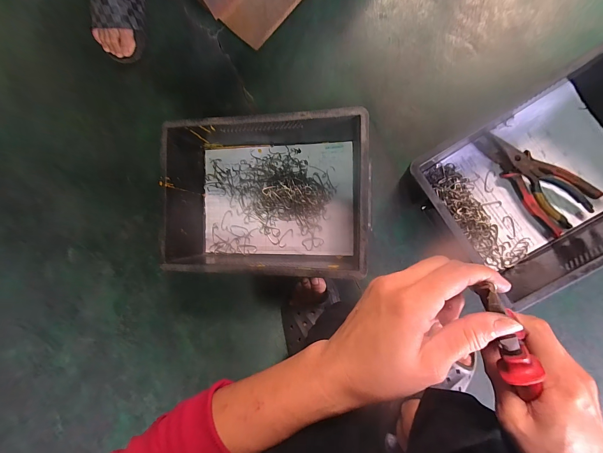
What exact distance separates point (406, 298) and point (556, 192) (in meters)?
0.483

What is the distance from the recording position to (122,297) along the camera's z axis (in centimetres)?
60.9

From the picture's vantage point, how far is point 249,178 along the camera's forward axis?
55.6 centimetres

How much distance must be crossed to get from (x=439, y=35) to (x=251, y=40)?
1.157 ft

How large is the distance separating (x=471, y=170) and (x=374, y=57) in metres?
0.277

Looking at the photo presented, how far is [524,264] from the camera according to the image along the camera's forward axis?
46.9 centimetres

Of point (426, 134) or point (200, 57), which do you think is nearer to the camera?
point (426, 134)

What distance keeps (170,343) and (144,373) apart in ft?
0.270

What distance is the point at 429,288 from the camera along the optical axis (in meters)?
0.170

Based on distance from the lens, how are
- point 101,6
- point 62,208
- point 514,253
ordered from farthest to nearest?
point 62,208, point 101,6, point 514,253

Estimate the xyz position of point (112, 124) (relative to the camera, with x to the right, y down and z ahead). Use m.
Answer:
(-0.428, -0.230, 0.638)

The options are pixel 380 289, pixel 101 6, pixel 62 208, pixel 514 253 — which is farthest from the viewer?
pixel 62 208

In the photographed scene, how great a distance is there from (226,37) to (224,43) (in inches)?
0.50

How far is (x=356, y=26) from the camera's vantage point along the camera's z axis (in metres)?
0.538

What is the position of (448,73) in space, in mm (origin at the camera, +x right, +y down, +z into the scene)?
(265, -277, 508)

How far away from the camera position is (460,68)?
0.506m

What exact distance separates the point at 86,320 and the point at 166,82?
0.547m

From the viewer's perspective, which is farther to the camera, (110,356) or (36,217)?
(36,217)

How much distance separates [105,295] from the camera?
2.017 ft

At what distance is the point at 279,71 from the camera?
568mm

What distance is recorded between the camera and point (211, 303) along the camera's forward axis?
1.905 feet

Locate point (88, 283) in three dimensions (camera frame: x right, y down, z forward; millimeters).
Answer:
(-479, 128, 632)

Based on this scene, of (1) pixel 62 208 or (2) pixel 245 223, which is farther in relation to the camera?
(1) pixel 62 208
